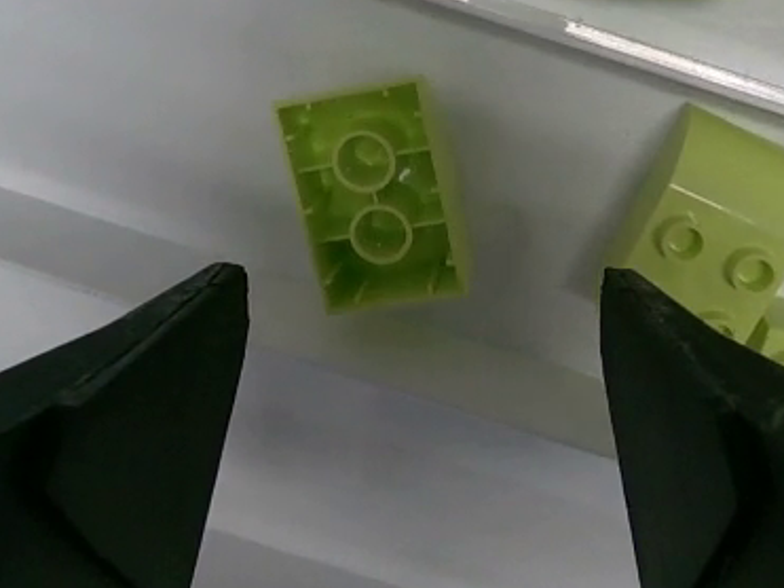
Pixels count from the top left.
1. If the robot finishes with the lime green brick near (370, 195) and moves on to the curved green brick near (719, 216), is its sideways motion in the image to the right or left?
right
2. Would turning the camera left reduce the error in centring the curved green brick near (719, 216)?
no
